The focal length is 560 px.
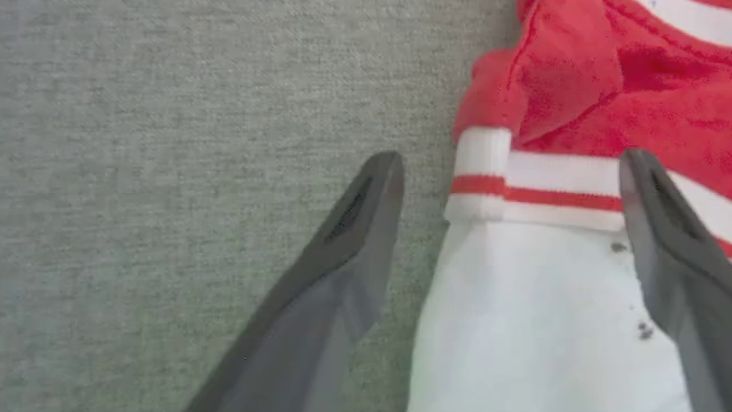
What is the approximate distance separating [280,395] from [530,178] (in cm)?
8.0

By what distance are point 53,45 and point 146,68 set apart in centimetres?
2.1

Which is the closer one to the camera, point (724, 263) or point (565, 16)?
point (724, 263)

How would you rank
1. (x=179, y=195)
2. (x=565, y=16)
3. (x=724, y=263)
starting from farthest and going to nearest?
(x=179, y=195), (x=565, y=16), (x=724, y=263)

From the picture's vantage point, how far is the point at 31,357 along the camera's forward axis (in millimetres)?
126

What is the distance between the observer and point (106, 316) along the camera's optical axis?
128 mm

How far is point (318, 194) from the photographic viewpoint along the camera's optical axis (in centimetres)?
13.2

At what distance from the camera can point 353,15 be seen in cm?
14.2

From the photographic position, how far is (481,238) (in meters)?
0.124

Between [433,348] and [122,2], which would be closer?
[433,348]

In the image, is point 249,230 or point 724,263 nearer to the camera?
point 724,263

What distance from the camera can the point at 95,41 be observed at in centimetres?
13.9

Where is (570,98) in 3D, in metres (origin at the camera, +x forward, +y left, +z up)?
(0.117, -0.046, 0.024)

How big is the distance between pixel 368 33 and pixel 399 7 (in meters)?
0.012

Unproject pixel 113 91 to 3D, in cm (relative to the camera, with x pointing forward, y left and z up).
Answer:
(13.6, 5.6, 2.6)

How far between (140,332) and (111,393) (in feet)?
0.040

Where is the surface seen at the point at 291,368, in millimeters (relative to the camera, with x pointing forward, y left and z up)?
(72, 8, -19)

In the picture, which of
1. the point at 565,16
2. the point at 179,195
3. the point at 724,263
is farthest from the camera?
the point at 179,195

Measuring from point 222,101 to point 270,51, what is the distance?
0.054 ft

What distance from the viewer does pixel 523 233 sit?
12.7 cm

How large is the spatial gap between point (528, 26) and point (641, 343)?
76 mm

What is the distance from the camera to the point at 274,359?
7.3 centimetres

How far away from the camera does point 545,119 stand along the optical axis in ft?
0.393
